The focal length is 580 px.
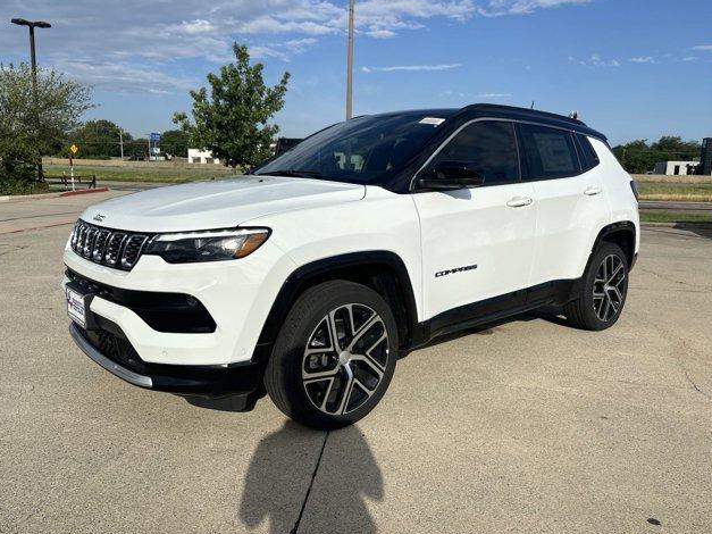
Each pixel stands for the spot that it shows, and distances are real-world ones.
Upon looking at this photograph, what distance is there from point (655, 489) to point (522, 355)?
5.95 ft

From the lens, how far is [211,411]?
3441 millimetres

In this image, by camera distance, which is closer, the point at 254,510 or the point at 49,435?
the point at 254,510

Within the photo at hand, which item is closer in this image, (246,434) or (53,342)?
(246,434)

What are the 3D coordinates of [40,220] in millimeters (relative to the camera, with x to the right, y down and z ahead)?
(-7285, -1062, 13400)

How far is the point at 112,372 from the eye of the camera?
289 centimetres

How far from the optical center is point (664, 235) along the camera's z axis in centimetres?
1337

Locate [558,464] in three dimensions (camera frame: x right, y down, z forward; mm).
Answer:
(1017, 990, 2911)

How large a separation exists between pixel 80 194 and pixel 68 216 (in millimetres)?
9740

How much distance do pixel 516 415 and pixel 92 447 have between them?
2356 millimetres

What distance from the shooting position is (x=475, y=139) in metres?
3.86

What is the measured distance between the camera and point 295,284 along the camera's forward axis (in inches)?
111

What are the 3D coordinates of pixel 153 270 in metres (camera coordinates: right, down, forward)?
(-0.92, 0.02, 2.64)

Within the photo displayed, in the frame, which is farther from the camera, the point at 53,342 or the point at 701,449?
the point at 53,342

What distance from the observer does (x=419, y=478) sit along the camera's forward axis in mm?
2762

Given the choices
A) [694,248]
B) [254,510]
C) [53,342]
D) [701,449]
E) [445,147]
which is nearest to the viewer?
[254,510]

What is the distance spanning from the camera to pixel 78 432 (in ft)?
10.4

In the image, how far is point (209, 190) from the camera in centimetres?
340

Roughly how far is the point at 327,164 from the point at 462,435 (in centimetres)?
196

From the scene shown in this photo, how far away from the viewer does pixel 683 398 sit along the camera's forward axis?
12.3 ft

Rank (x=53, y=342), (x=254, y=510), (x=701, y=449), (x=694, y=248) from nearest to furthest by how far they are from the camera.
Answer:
1. (x=254, y=510)
2. (x=701, y=449)
3. (x=53, y=342)
4. (x=694, y=248)

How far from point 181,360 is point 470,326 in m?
1.96

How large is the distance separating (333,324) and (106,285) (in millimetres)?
1143
